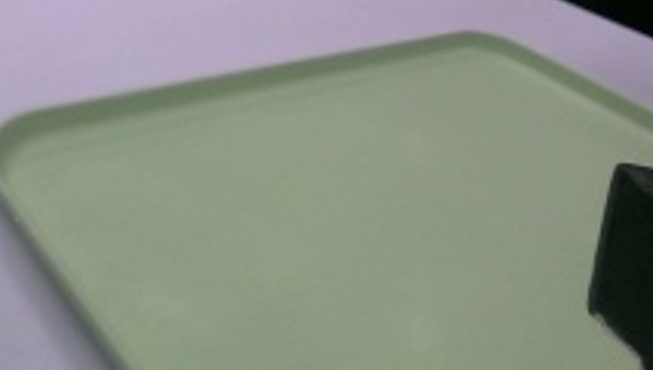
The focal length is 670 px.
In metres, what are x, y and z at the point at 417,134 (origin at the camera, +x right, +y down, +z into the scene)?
(0.045, -0.027, 0.357)

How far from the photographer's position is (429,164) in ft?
1.099

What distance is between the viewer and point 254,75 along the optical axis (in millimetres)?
341

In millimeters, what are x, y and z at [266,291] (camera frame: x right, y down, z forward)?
(-21, 36, 231)

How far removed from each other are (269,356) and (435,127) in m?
0.194

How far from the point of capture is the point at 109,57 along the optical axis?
336mm

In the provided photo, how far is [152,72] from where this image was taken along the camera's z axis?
0.335 metres

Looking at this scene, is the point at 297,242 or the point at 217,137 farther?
the point at 217,137

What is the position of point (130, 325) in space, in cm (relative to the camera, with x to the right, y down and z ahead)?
(-6.0, 4.3, 20.0)

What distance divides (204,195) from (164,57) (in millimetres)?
123

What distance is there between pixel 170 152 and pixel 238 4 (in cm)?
19.5

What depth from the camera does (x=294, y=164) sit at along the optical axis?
0.983 feet

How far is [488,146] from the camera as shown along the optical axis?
367mm

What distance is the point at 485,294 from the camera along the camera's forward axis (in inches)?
10.48

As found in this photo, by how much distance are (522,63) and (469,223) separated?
214 mm

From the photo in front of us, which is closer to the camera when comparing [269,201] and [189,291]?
[189,291]

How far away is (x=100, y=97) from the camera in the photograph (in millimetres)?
277

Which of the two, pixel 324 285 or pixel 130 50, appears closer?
pixel 324 285

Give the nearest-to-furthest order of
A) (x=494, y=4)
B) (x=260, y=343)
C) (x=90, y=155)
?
(x=260, y=343) < (x=90, y=155) < (x=494, y=4)

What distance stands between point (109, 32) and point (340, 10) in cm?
18.4

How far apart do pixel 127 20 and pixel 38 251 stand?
211mm

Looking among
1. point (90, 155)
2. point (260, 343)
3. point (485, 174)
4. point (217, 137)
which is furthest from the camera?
point (485, 174)

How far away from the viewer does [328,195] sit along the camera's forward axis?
0.940ft
